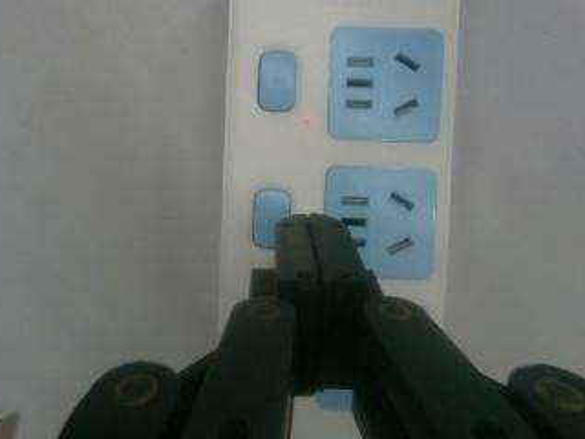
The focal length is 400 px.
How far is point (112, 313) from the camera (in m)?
0.153
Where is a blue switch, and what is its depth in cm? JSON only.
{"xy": [269, 218], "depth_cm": 12.3}
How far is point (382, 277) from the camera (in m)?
0.122
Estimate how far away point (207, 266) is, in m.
0.152
